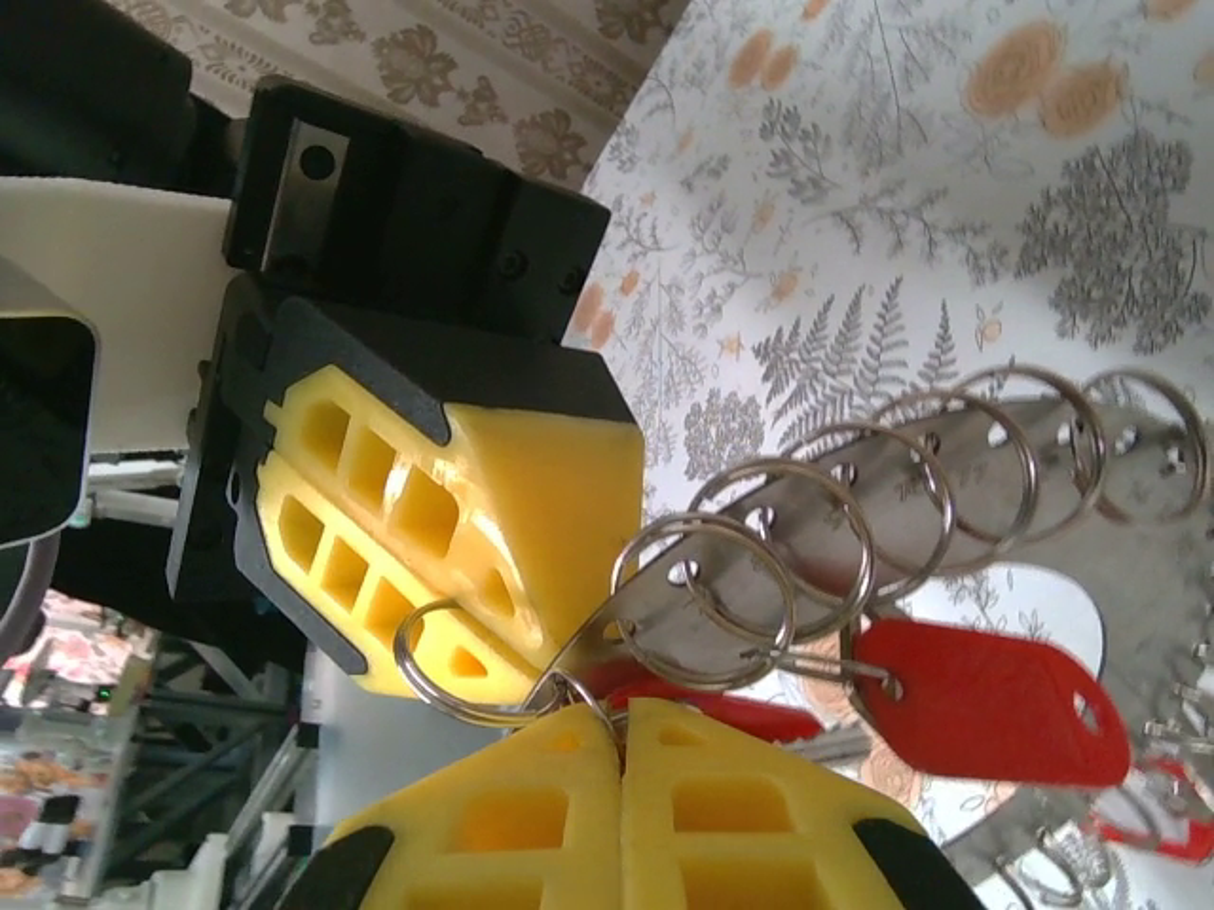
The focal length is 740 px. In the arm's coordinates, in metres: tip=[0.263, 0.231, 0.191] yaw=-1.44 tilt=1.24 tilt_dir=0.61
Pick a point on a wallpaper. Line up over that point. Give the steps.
Wallpaper: pixel (875, 200)
Where the gripper would land: (1189, 815)
Error right in the picture ≈ -0.030 m
Error up in the picture ≈ 0.264 m
Picture right, in the arm's axes = (cos(yaw), sin(yaw)) = (cos(-1.44), sin(-1.44)) = (0.130, -0.991)
Picture up, in the arm's axes = (-sin(yaw), cos(yaw)) = (0.991, 0.130)
Move = error right × picture right + error up × picture up = -0.030 × (0.130, -0.991) + 0.264 × (0.991, 0.130) = (0.258, 0.064) m
New position = tip + move = (0.263, 0.231) + (0.258, 0.064) = (0.521, 0.295) m
Length of the move = √(0.258² + 0.064²) = 0.266 m
Lined up to begin with (within 0.02 m)? 0.266 ≥ 0.02, so no
